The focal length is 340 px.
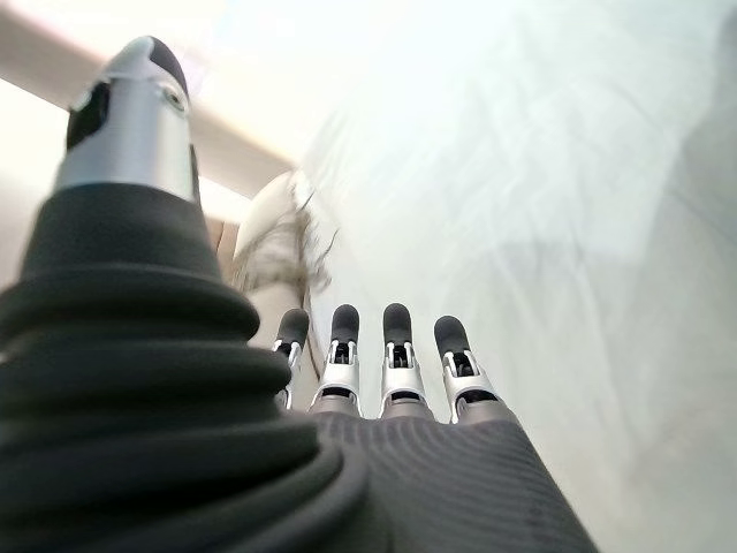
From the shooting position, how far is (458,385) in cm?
12.1

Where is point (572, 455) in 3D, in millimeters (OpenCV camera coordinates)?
(154, 114, 223)

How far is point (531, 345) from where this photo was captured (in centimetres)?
25.3

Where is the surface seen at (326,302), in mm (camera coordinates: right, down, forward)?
(-26, 47, 773)

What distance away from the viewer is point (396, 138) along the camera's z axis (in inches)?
19.92

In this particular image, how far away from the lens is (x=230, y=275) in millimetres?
1079

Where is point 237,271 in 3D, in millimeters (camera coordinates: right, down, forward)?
(-307, -33, 1045)

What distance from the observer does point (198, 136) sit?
237.5 centimetres

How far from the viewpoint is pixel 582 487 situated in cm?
21.9

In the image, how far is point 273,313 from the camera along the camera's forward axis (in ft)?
2.67

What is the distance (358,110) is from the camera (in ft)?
2.11

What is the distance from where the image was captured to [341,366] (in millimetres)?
135
